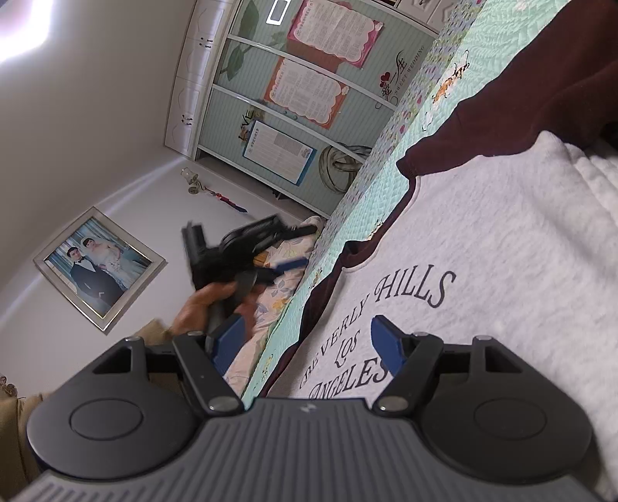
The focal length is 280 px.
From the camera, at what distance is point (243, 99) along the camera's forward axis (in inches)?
88.13

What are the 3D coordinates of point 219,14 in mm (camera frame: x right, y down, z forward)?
(-755, -2011, 1723)

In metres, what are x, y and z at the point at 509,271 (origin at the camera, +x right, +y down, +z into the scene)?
(0.085, 0.008, 0.100)

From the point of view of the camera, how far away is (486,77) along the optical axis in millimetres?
233

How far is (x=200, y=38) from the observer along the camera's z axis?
190.6cm

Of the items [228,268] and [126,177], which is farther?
[126,177]

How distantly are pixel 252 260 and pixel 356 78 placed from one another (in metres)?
2.051

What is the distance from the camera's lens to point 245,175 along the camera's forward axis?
282.3 cm

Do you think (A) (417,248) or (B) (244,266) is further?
(B) (244,266)

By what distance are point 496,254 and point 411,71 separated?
216.2 centimetres

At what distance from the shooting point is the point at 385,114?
6.535 feet

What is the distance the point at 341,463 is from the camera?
41mm

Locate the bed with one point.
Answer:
(443, 50)

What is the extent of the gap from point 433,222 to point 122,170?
2.830 metres

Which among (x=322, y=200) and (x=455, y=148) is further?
(x=322, y=200)

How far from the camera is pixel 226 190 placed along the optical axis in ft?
8.664

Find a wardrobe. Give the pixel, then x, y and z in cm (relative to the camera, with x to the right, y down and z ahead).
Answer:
(293, 96), at (-12.6, -127.2, 211.7)

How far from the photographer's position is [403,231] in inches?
10.66

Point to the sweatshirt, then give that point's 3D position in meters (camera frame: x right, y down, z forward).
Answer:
(482, 239), at (0.091, -0.006, 0.131)

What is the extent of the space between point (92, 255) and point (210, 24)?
212.8 centimetres
